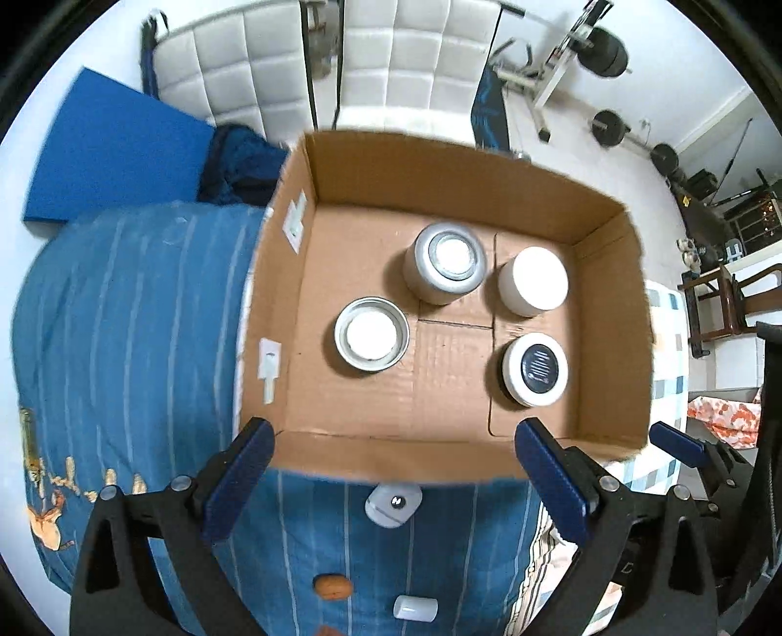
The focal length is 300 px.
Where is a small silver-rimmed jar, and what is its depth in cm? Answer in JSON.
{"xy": [372, 335], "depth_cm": 26.3}
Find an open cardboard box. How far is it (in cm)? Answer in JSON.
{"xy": [440, 460], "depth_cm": 21.2}
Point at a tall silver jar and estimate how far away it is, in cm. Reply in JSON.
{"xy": [446, 262], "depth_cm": 25.7}
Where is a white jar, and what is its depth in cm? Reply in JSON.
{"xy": [534, 280], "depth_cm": 27.2}
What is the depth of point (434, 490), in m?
0.278
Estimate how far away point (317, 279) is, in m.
0.298
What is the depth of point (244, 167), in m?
0.557
